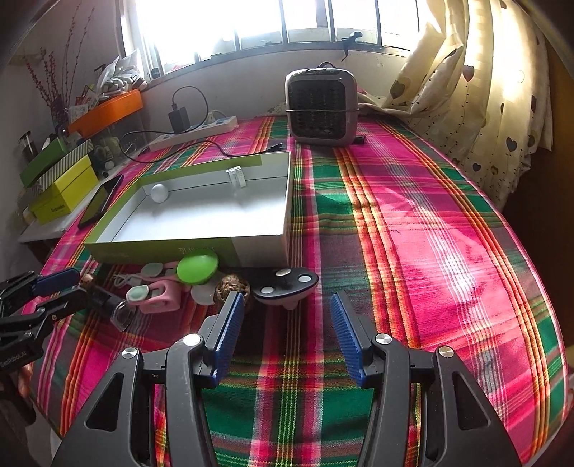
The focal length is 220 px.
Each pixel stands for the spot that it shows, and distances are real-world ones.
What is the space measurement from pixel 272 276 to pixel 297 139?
0.929ft

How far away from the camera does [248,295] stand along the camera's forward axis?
137mm

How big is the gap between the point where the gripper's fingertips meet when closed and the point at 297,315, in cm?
2.2

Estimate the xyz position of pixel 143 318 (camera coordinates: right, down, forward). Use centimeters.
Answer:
(-12.0, 6.5, 15.1)

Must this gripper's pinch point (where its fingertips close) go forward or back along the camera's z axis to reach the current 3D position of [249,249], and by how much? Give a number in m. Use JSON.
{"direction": "forward", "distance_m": 0.030}

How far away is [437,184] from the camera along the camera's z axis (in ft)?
0.782

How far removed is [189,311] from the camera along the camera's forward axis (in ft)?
0.504

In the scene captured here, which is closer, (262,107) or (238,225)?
(238,225)

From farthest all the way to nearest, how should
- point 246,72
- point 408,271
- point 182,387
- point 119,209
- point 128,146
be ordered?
point 128,146 > point 246,72 > point 119,209 > point 408,271 > point 182,387

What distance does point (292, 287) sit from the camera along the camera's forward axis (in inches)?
5.40

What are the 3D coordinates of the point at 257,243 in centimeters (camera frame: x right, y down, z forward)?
(-1.9, 0.2, 15.5)

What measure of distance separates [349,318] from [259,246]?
0.284 ft

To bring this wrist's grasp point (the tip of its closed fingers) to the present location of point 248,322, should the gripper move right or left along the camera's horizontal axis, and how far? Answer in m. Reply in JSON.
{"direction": "left", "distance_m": 0.026}

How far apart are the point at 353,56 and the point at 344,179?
488 mm

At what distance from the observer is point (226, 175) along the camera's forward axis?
27.3cm

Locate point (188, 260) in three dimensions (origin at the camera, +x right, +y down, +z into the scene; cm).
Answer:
(-7.1, 1.4, 15.1)

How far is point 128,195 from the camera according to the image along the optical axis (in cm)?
25.8

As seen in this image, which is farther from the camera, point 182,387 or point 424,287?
point 424,287

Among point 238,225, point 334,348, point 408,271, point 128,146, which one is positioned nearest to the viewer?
point 334,348

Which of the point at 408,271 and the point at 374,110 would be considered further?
the point at 374,110

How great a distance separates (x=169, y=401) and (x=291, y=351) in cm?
9.3

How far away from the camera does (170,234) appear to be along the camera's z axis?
0.726ft

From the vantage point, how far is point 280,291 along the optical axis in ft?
0.442

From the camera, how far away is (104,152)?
1.584ft

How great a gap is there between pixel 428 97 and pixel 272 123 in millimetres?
394

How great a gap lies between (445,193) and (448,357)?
0.796 feet

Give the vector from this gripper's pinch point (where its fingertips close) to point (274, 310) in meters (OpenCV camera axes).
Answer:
(-0.008, 0.012, 0.020)
